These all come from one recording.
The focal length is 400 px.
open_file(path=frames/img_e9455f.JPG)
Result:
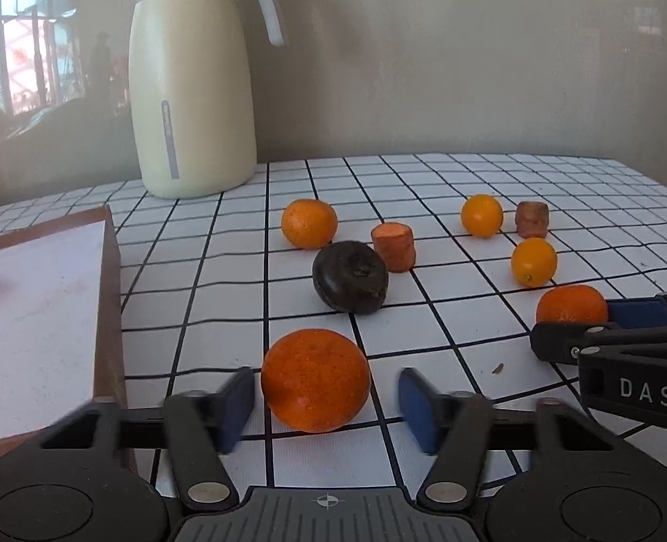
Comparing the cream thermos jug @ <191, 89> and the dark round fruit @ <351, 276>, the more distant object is the cream thermos jug.
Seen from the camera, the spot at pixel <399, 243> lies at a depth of 253 mm.
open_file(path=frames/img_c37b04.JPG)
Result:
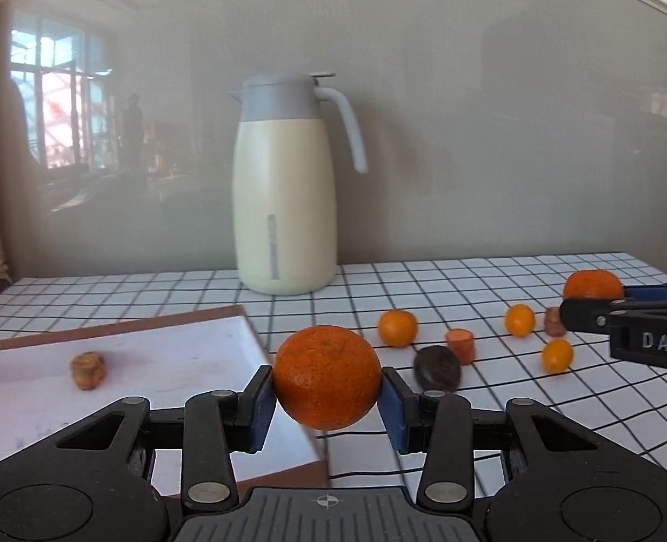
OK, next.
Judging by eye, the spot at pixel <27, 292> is 513 mm from the camera.
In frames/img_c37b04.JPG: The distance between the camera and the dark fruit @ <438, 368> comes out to 306 mm.
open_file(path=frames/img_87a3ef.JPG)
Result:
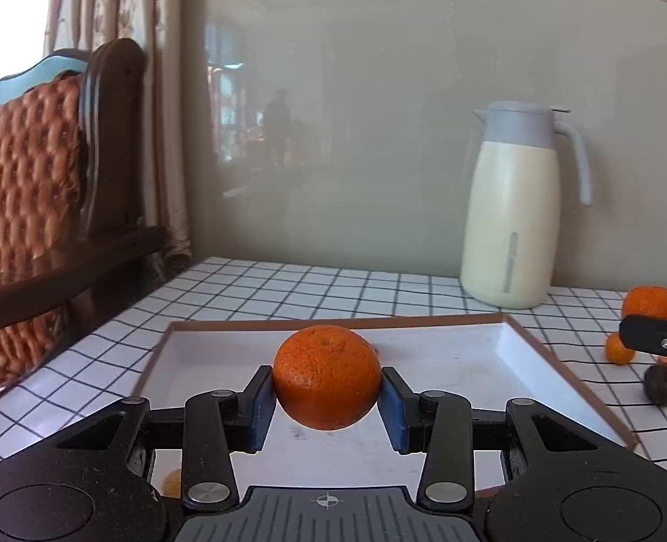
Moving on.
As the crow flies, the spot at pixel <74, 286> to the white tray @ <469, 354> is 481 mm.
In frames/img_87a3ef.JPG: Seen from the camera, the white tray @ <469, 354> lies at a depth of 388 mm.
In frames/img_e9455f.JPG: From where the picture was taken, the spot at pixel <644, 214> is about 347 mm away.
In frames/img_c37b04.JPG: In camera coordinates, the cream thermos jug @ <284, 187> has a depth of 462 mm.
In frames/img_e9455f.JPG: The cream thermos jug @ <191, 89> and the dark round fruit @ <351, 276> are 260 mm apart.
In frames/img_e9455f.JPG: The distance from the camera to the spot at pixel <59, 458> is 59 mm.
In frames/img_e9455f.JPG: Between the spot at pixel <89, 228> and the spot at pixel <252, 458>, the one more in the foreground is the spot at pixel <252, 458>.
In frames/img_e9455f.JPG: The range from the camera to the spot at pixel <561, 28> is 463 mm.
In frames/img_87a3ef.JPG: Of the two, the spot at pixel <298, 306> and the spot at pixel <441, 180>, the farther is the spot at pixel <441, 180>.
